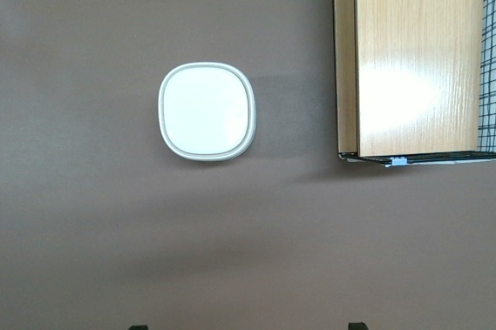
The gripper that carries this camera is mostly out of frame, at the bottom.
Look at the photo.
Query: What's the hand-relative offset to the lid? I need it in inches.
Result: left: 3.2 inches; up: 6.3 inches; forward: 12.6 inches
